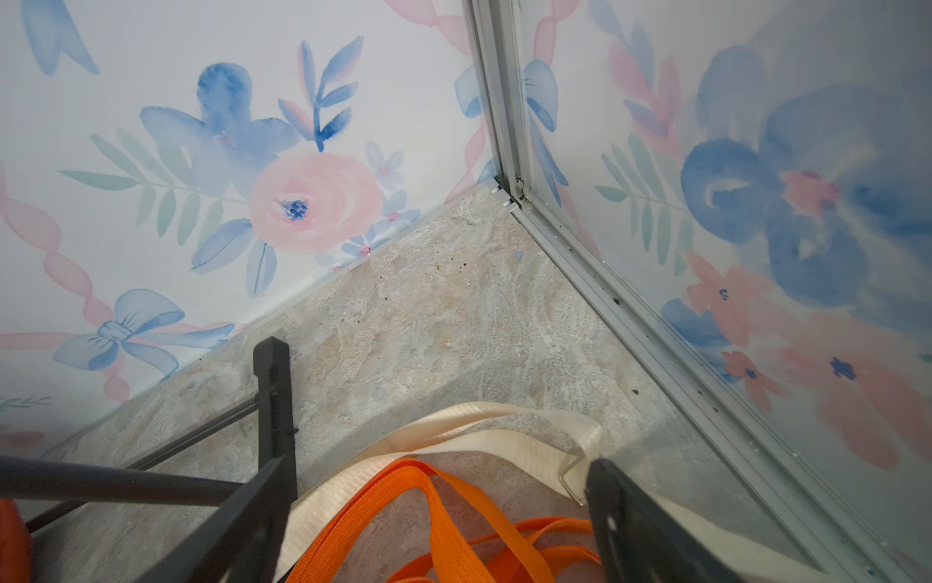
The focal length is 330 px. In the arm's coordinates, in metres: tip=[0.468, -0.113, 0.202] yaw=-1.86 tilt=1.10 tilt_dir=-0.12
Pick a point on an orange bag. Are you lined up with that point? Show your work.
Orange bag: at (522, 563)
Where the gripper would land, going straight down: (523, 514)
Error right in the picture: about 0.003 m
Error up in the picture: about -0.024 m
Picture right, in the arm's axes = (cos(yaw), sin(yaw)) = (cos(-1.86), sin(-1.86)) = (-0.285, -0.958)
Picture up, in the arm's axes = (-sin(yaw), cos(yaw)) = (0.958, -0.285)
Move = error right * picture right + error up * picture up = 0.003 * (-0.285, -0.958) + (-0.024) * (0.958, -0.285) = (-0.024, 0.004) m
Target = tip + move = (0.468, -0.113) + (-0.024, 0.004) = (0.444, -0.109) m
Distance to move = sqrt((-0.024)^2 + 0.004^2) = 0.024 m
Lined up (within 0.02 m)? 0.024 >= 0.02, so no
